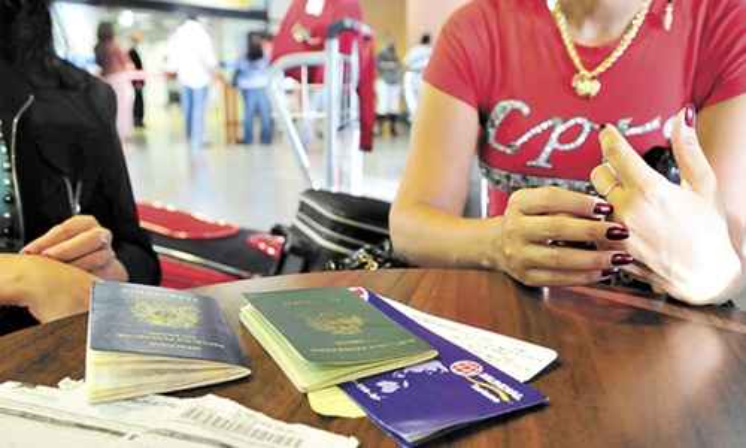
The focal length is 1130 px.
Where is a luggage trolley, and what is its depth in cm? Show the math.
Position in the image: (324, 108)
Edge pixels: (328, 29), (330, 190)
Apparent size = sqrt((330 - 328)^2 + (190 - 29)^2) = 161 px
Physical size: about 60.2 cm
Distance from the camera = focal length * physical size / apparent size = 1130 * 60.2 / 161 = 422.5 cm
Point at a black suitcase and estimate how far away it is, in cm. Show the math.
Position in the image: (331, 229)
Edge pixels: (285, 248), (390, 205)
Apparent size = sqrt((390 - 285)^2 + (248 - 205)^2) = 113 px
Physical size: about 23.9 cm
Distance from the camera = focal length * physical size / apparent size = 1130 * 23.9 / 113 = 239.0 cm
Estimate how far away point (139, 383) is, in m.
1.310
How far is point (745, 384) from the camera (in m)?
1.393
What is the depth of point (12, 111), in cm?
188.4
